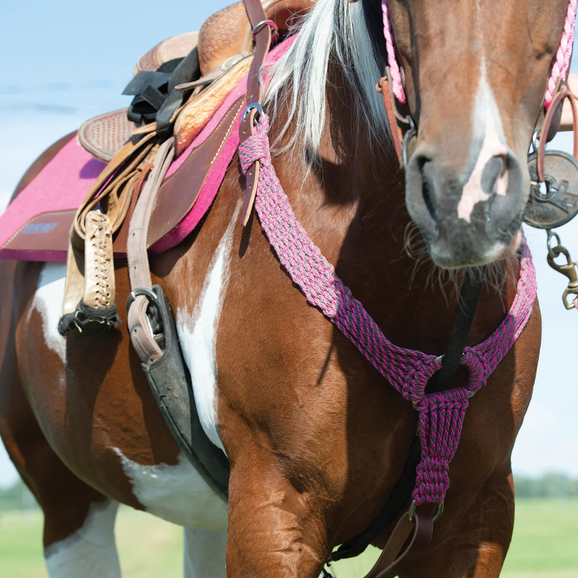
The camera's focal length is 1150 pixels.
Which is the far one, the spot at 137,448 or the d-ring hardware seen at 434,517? The spot at 137,448
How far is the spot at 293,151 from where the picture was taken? About 1.80 m
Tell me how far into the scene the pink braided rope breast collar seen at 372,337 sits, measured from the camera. About 1.67 m
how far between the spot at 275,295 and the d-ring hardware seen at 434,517 About 0.42 m
